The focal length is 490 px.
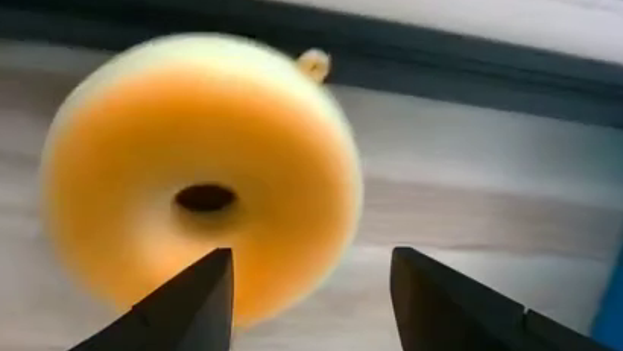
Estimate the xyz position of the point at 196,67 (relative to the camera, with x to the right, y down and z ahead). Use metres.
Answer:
(-0.023, -0.022, 0.098)

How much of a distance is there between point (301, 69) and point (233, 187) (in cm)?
3.2

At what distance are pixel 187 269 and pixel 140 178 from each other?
0.027 m

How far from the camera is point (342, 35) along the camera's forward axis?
5.09 inches

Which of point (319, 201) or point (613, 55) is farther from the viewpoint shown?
point (613, 55)

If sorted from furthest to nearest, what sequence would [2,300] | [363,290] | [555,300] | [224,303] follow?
[555,300] → [363,290] → [2,300] → [224,303]

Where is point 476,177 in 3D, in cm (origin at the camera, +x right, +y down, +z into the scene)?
(5.6, 0.1, 17.2)

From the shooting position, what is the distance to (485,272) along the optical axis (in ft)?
0.602

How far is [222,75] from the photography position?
0.325 feet

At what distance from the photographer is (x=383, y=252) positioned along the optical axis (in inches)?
6.68

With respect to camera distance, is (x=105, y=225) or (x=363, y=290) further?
(x=363, y=290)

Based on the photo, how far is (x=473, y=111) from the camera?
0.544ft

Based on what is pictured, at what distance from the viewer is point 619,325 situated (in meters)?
0.192

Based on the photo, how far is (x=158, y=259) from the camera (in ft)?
0.381

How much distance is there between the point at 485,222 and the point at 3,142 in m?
0.156

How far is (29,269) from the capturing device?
0.139 meters

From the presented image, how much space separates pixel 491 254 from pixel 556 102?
5.9 cm

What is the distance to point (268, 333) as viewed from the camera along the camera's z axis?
165mm

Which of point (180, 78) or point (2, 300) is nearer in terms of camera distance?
point (180, 78)

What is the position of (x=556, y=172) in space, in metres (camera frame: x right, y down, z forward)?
(0.086, -0.001, 0.180)

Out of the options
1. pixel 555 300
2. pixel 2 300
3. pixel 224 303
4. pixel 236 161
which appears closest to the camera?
pixel 224 303

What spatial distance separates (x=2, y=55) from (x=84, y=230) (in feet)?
0.188

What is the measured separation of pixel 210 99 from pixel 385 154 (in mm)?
76
